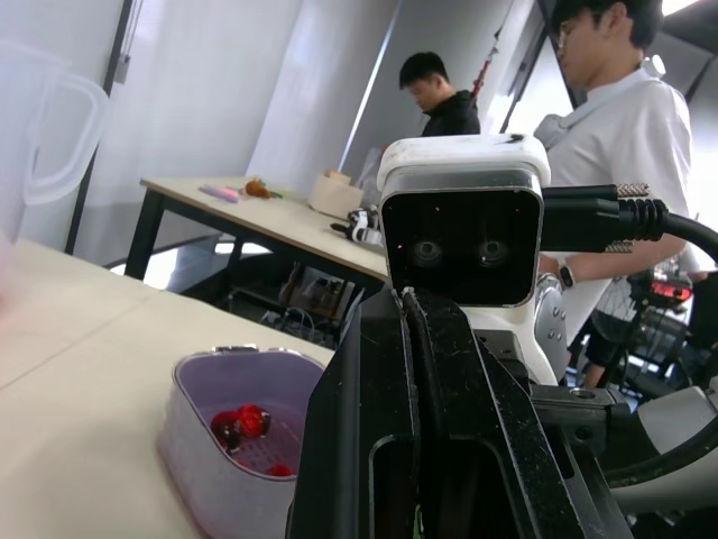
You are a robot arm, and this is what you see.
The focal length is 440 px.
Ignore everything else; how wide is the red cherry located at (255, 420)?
Roughly 2.6 centimeters.
